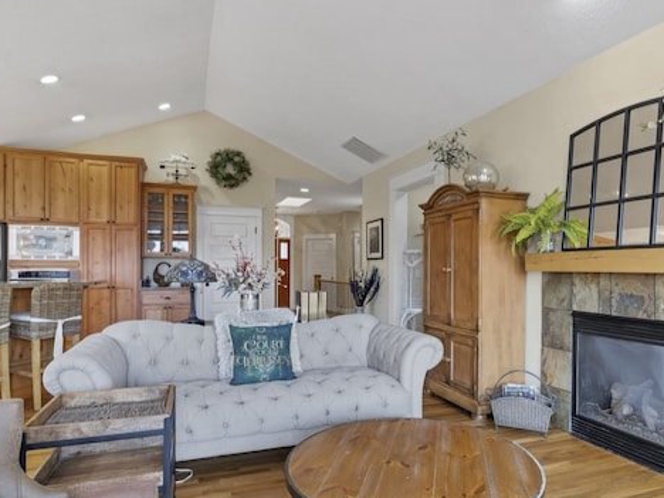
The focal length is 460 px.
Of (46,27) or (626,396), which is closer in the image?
(626,396)

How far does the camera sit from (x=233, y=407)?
8.60 ft

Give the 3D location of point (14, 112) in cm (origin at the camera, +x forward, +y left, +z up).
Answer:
(508, 326, 140)

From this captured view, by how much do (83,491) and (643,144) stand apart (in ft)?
11.2

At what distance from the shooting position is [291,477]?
65.8 inches

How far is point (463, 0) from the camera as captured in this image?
3198 mm

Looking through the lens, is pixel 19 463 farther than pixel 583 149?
No

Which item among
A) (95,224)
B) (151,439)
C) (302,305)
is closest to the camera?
(151,439)

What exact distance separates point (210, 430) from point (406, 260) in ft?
13.0

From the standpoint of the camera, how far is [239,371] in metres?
2.99

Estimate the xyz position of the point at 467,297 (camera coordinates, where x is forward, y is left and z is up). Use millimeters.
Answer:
(3746, -1143, -409)

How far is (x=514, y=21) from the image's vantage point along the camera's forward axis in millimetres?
3172

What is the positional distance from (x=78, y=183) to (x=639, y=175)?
5959 millimetres

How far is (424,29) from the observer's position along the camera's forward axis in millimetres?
3593

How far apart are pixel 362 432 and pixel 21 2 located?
3.60 metres

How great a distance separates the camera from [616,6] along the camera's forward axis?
275 cm

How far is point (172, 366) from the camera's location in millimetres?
3060

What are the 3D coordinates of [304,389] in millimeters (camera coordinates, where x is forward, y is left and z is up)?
(2797, 165, -867)

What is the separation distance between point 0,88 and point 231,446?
4054 mm

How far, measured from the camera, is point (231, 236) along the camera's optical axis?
7.22 metres

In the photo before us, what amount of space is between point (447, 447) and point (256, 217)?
19.2ft

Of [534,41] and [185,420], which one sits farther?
[534,41]

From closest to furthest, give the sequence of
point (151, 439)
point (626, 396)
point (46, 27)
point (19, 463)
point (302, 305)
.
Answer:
point (19, 463) < point (151, 439) < point (626, 396) < point (46, 27) < point (302, 305)
